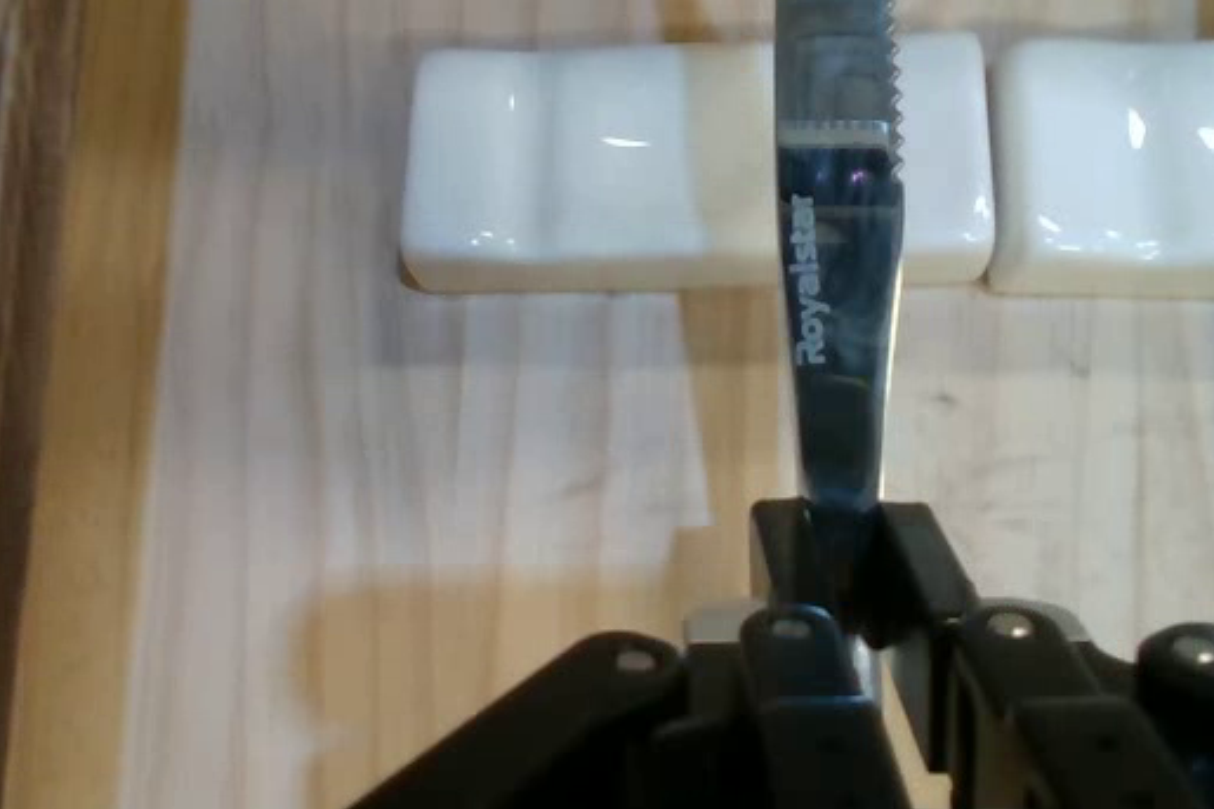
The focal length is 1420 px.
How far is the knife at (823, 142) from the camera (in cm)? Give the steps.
True span ≈ 1.5 cm
Edge pixels: (775, 144), (898, 139)
Apparent span = √((898 - 775)² + (144 - 139)²) = 123 px
Distance = focal length × true span / apparent span = 1420 × 1.5 / 123 = 17.3 cm
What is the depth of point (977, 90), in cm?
25.4
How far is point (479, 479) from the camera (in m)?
0.267
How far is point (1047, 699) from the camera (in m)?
0.116
